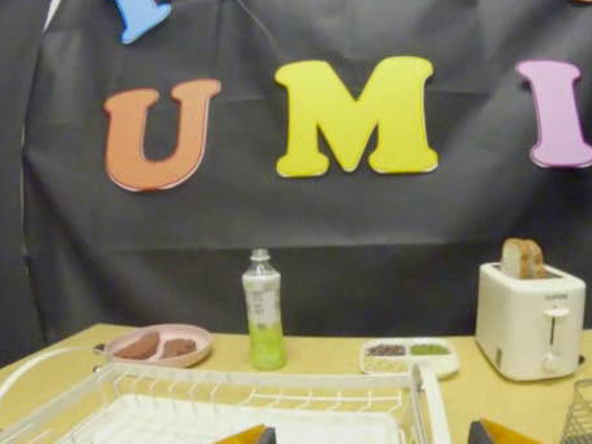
Prompt: Tell me how much more distant the pink dish @ [161, 345] is than the white toaster @ [528, 316]. Round it. Tell me briefly.
Response: By about 24 centimeters.

Prompt: Tell me how much more distant the spot at [71, 308] is than the green bottle @ [264, 311]. Round it. Tell me briefly.
Response: By about 32 centimeters.

Prompt: Let me know the depth of the spot at [165, 8]. Round it. Tell me briefly.
Response: Roughly 95 centimeters.

Prompt: Range to the spot at [463, 141]? Round it. Tell me briefly.
Response: Looks like 86 centimeters.

Prompt: Camera distance of the spot at [77, 341]? Round it. Tell me briefly.
Response: 79 centimeters, roughly.

Prompt: Less than 40 centimeters from the camera: is that where the spot at [254, 237] is? Answer yes or no.
Response: no

